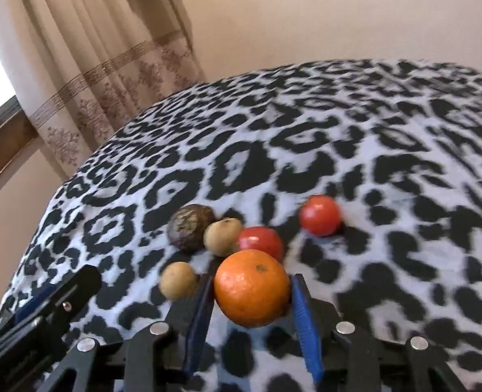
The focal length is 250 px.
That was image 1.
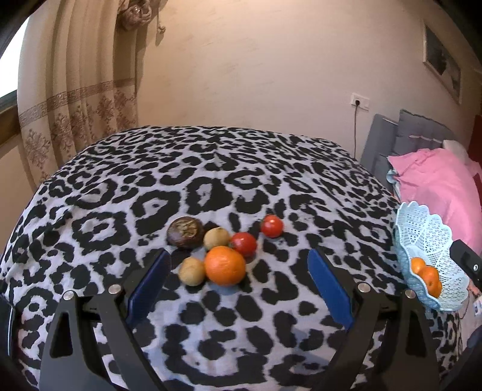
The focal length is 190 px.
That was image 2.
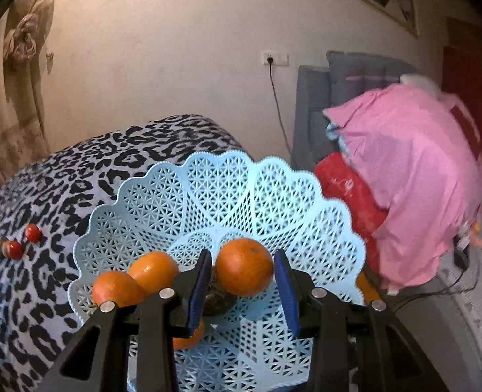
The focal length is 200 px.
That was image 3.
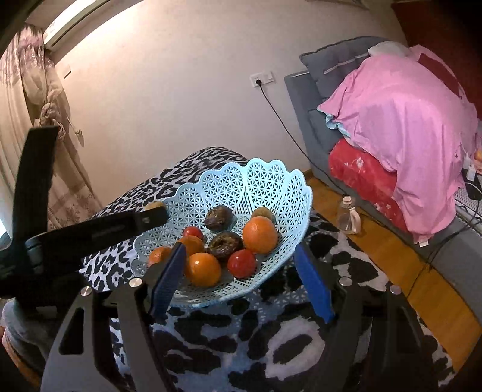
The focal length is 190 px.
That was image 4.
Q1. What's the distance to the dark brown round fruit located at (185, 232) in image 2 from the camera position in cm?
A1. 18.5cm

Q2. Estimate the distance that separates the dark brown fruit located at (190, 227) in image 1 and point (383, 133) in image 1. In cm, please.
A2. 19.2cm

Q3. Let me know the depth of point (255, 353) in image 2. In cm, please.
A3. 11.4cm

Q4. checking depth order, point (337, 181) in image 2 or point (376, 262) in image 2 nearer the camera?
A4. point (376, 262) in image 2

